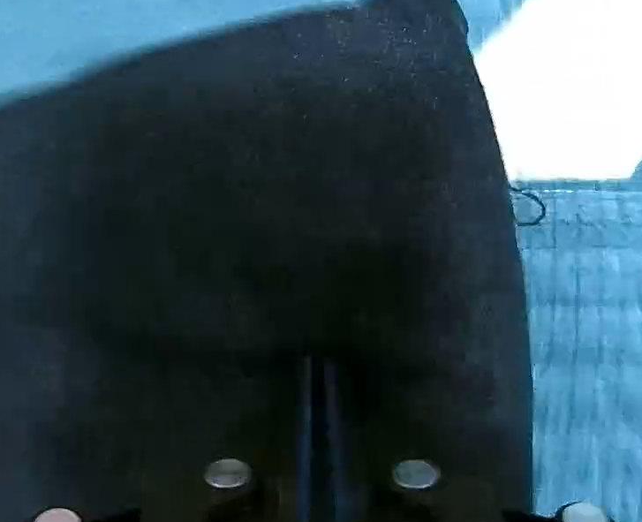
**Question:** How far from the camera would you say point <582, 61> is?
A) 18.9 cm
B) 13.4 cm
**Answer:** B

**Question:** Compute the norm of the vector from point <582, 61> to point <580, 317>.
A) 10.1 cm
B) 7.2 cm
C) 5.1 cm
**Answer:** B

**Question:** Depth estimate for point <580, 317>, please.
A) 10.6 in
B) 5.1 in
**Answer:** B

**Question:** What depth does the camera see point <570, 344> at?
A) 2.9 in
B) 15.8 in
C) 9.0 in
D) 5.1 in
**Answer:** D

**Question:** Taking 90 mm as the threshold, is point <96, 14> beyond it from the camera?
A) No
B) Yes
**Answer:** B

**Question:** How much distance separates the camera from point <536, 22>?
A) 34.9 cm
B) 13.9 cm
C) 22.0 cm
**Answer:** B

